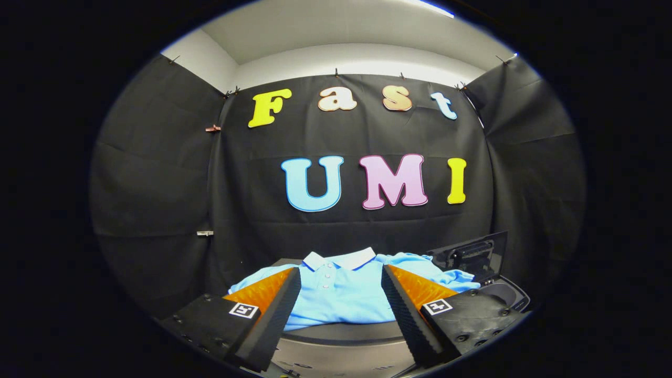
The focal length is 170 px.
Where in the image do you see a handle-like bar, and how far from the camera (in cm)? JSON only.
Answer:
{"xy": [472, 254], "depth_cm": 36.9}

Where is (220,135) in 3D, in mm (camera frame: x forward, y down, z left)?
(850, -451, 765)

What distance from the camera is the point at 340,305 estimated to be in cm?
19.3

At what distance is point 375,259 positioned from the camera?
0.361 meters

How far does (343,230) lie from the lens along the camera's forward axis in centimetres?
83.3

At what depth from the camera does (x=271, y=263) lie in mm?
834

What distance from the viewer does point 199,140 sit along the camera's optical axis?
718mm

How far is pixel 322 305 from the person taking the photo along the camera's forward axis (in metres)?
0.193

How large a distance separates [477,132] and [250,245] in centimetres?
171.6

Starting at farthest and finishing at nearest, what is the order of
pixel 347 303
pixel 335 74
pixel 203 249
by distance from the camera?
pixel 335 74
pixel 203 249
pixel 347 303

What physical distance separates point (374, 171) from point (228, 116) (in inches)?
40.94

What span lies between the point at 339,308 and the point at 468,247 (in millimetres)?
445

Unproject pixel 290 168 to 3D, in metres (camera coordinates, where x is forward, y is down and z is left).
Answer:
(0.852, -0.161, 0.250)

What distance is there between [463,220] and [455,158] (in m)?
0.424

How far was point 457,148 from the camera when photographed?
2.764 ft

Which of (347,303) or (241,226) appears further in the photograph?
(241,226)

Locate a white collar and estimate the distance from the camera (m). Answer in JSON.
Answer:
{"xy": [356, 260], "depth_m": 0.354}

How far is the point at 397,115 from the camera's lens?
2.834 feet

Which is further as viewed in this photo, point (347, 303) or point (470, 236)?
point (470, 236)
